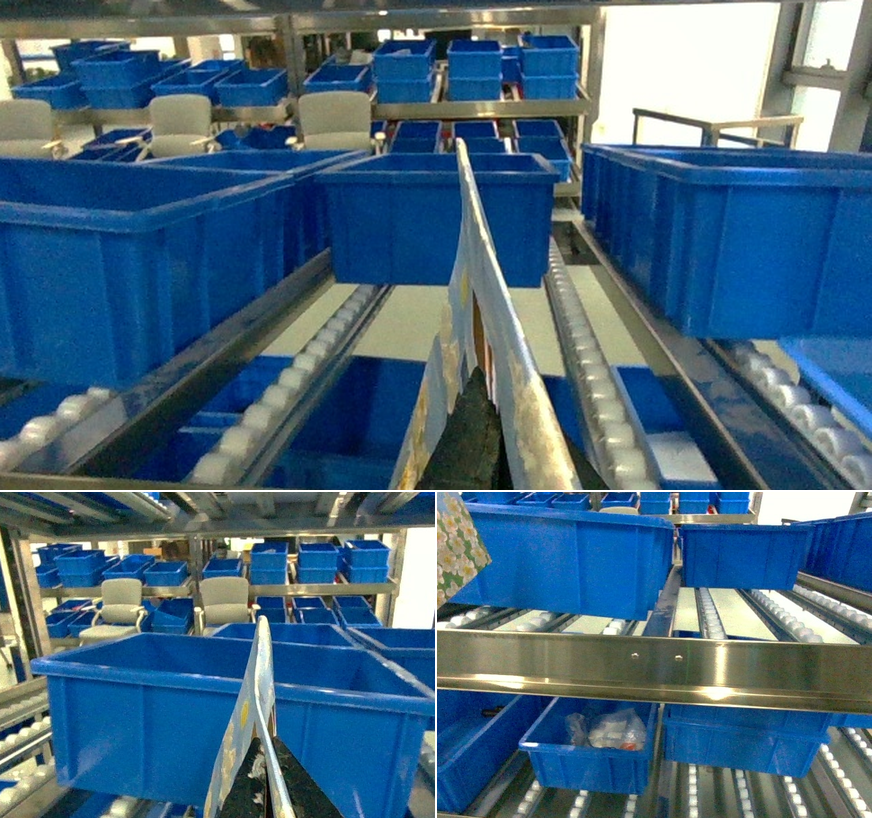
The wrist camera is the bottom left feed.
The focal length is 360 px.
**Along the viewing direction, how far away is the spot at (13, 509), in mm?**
Depth: 974 millimetres.

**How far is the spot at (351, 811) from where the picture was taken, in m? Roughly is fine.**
Around 0.41 metres.

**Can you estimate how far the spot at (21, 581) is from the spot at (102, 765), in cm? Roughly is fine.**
Roughly 82 centimetres in a straight line.

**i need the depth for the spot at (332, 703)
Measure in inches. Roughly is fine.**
Around 15 inches.

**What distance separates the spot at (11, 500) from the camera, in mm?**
I'd say 885 millimetres.

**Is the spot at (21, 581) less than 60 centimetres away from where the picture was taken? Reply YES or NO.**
NO.

